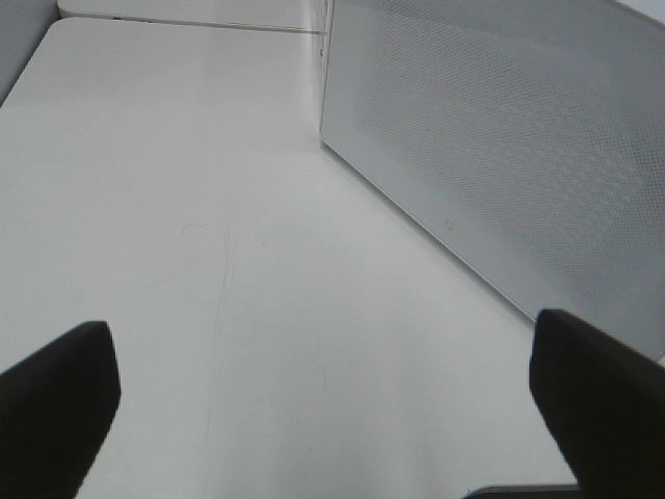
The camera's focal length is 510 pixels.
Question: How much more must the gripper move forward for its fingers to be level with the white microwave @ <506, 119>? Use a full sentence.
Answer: Along the tool axis, the white microwave @ <506, 119> sits beyond the tool tip by 25.8 centimetres.

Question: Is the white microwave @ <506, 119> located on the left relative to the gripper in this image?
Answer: nope

